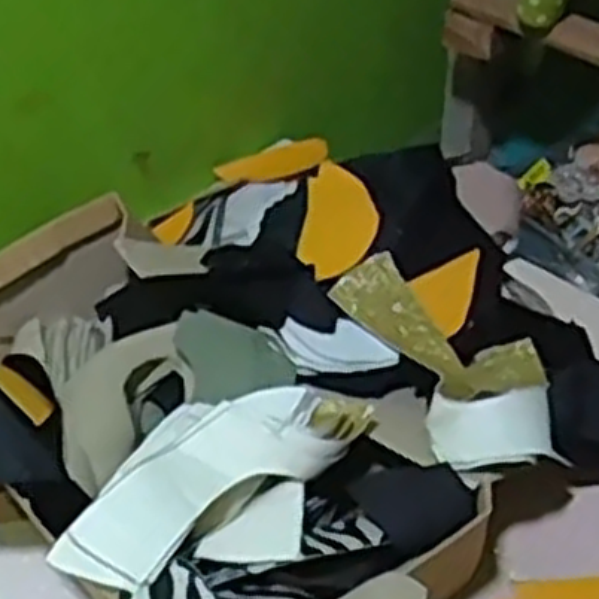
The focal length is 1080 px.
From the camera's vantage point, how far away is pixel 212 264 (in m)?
0.711

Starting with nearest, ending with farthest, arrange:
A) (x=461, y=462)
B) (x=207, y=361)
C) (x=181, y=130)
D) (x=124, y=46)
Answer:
(x=461, y=462) < (x=207, y=361) < (x=124, y=46) < (x=181, y=130)

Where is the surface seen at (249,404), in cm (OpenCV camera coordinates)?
(-2.8, 6.0, 62.5)

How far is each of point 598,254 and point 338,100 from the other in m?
0.278

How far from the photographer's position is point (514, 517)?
702 millimetres

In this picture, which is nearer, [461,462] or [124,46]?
[461,462]

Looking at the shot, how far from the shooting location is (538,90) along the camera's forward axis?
4.155 ft

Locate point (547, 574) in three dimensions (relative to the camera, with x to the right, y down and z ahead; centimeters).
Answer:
(15.5, 17.2, 66.8)

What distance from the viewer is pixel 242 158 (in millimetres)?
935

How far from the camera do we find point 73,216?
2.430 feet

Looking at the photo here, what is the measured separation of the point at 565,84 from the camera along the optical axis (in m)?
1.254

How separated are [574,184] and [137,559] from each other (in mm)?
635

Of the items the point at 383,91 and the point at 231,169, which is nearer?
the point at 231,169

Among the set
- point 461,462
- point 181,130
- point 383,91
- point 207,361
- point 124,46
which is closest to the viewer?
point 461,462

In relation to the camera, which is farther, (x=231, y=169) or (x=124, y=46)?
(x=231, y=169)

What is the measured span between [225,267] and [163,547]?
21.0 cm

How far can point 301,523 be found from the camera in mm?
586

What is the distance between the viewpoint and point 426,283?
2.365 ft

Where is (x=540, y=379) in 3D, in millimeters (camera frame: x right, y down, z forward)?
(156, 52, 692)

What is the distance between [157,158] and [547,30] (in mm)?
342

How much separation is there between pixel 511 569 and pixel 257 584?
187mm

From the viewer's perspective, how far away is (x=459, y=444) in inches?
23.69
